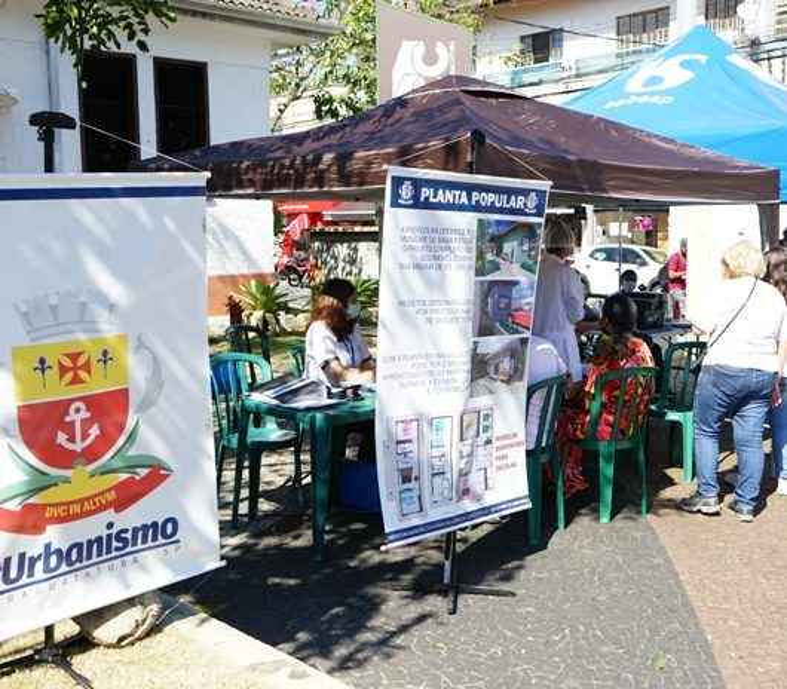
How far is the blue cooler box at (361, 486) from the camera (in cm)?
507.4
